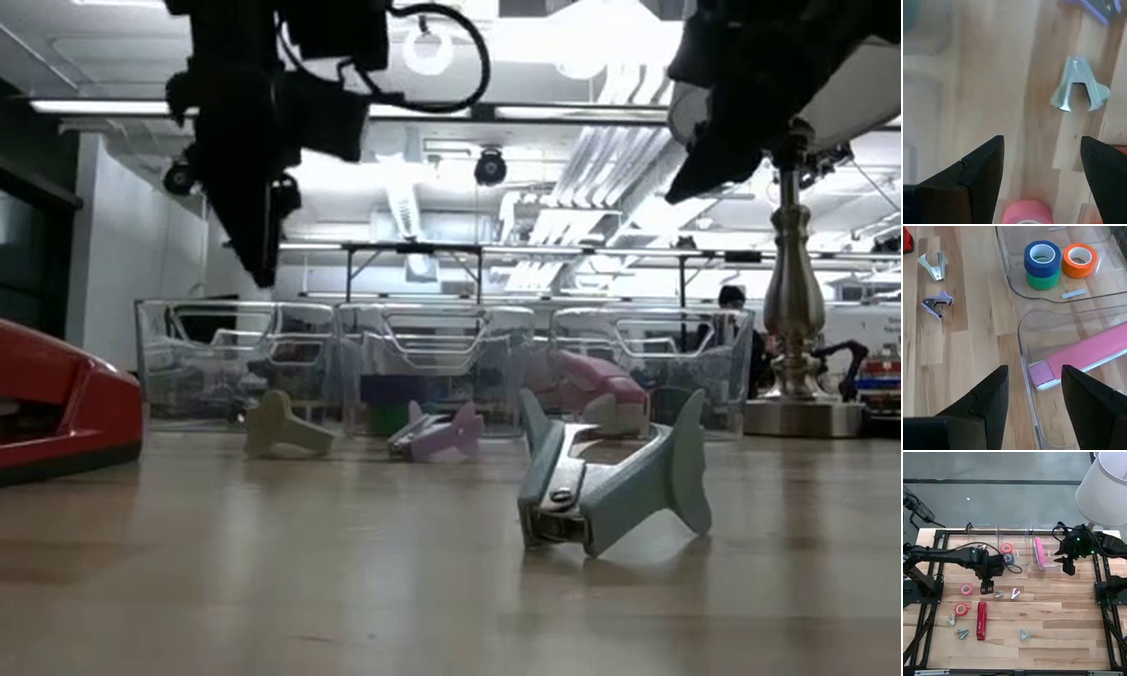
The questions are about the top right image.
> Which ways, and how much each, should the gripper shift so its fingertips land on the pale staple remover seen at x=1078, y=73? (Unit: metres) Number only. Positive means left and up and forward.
[-0.041, 0.026, 0.099]
